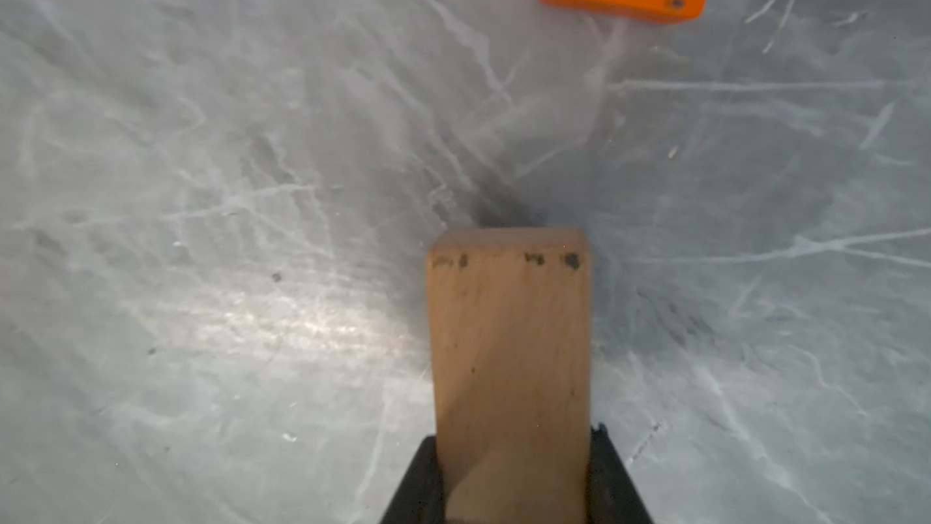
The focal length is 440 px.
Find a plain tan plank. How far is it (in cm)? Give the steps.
Location: (508, 278)
Opposite edges: (437, 420), (588, 418)
Size in pixels = √((588 − 437)² + (420 − 418)²) = 151 px
Actual size ≈ 2.8 cm
Depth = focal length × actual size / size in pixels = 440 × 2.8 / 151 = 8.2 cm
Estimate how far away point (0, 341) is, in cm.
10.0
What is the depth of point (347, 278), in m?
0.103
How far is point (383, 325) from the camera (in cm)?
10.7
